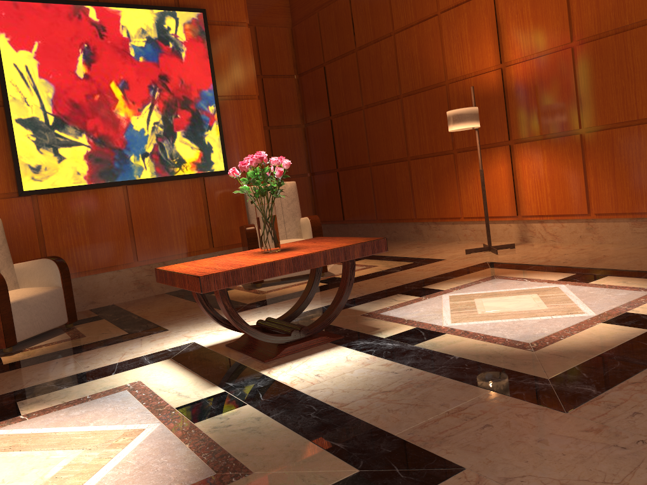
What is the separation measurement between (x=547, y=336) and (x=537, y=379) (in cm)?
59

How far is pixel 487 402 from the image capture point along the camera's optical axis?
2.14 metres

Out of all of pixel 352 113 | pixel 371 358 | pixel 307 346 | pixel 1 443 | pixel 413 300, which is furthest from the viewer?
pixel 352 113

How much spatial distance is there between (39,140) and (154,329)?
2.20m

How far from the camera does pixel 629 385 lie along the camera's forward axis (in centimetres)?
214

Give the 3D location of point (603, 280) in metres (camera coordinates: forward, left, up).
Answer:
(3.84, -1.91, -0.26)

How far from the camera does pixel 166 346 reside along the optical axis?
142 inches

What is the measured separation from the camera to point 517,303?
3.52 meters

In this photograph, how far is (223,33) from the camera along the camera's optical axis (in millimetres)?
5989

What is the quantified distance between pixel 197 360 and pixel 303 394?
0.97 m

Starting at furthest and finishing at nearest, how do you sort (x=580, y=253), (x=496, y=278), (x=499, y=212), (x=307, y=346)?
(x=499, y=212), (x=580, y=253), (x=496, y=278), (x=307, y=346)

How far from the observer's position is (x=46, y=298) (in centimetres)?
432

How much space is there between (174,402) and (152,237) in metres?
3.30

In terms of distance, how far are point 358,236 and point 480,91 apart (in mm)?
3100

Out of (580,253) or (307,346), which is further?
(580,253)

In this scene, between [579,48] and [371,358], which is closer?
[371,358]

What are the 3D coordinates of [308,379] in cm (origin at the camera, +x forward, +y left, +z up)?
(265, 7, -64)

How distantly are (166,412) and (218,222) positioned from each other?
369 centimetres

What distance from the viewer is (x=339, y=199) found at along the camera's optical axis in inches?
340

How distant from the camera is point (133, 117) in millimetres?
5433

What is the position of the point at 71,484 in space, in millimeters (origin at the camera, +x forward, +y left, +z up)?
(1935, 851, -817)

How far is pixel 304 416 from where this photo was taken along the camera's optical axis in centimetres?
225

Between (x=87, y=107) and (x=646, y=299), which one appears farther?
(x=87, y=107)
